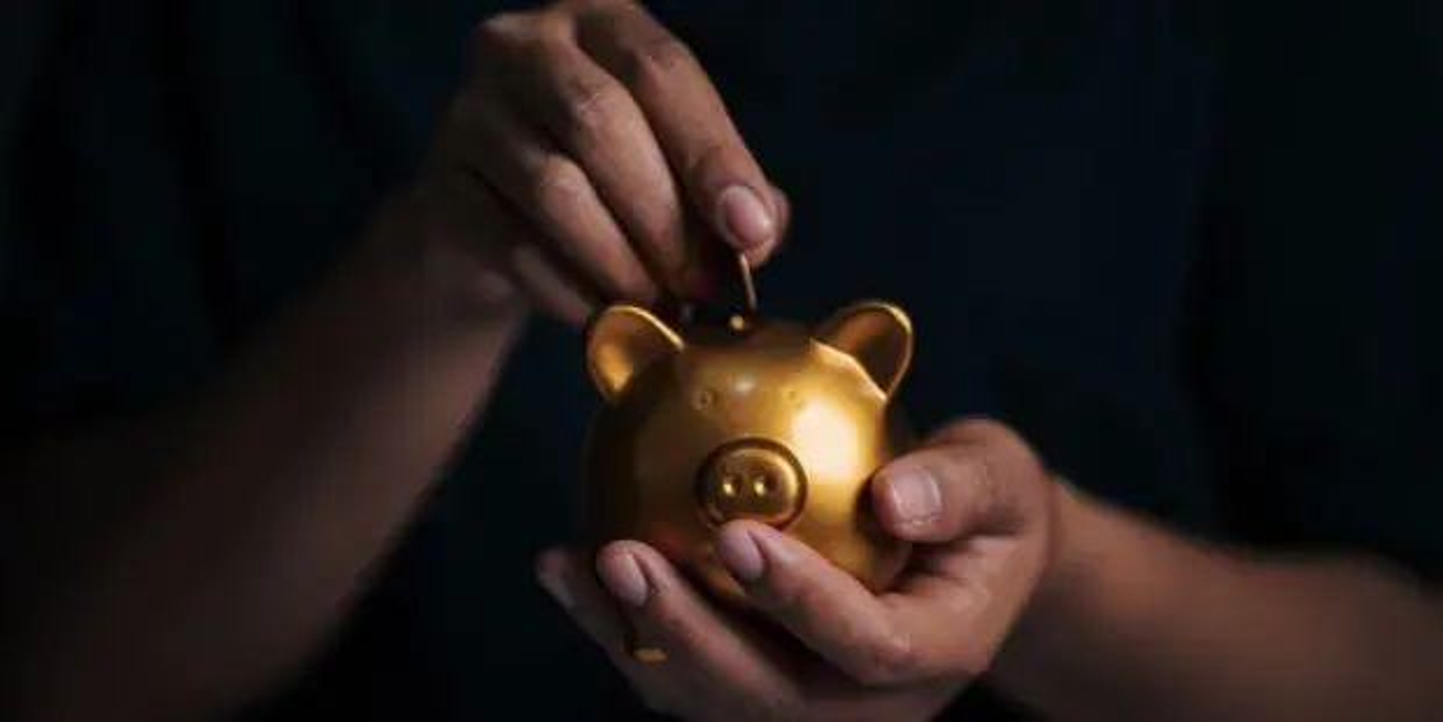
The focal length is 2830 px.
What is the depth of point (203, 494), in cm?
104.5
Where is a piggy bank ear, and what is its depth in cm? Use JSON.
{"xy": [624, 345], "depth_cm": 82.2}
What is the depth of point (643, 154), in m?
0.83
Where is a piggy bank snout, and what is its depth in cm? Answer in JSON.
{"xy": [750, 483], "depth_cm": 78.7}
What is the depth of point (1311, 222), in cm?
108.2
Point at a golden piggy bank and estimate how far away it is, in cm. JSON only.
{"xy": [745, 434], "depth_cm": 79.2}
